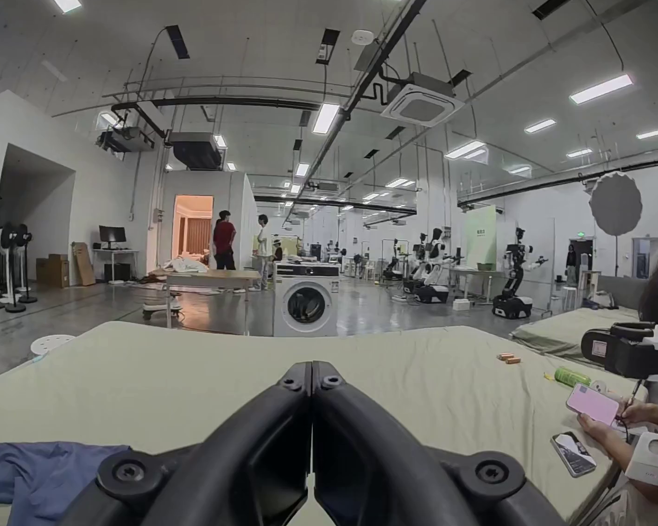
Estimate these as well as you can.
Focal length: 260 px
Looking at this photo, what's the depth of the spot at pixel <114, 107>? Roughly is fine.
=> approx. 11 feet
Looking at this photo, what's the depth of the spot at pixel <281, 268>? Roughly is fine.
=> approx. 8 feet
Looking at this photo, what's the depth of the spot at pixel <240, 260>? Roughly is fine.
=> approx. 22 feet
Looking at this photo, what's the depth of the spot at pixel <290, 329>? Roughly is fine.
=> approx. 8 feet
Looking at this photo, what's the depth of the spot at pixel <352, 364>? Roughly is fine.
=> approx. 3 feet
Looking at this photo, what's the depth of the spot at pixel <200, 84>? Roughly is fine.
=> approx. 17 feet
Distance from the spot at pixel <281, 268> to the spot at pixel <240, 260>? Roughly is fine.
=> approx. 16 feet
Say how far the spot at pixel <200, 84> is from the spot at pixel <352, 364>. Roughly is fine.
=> approx. 24 feet
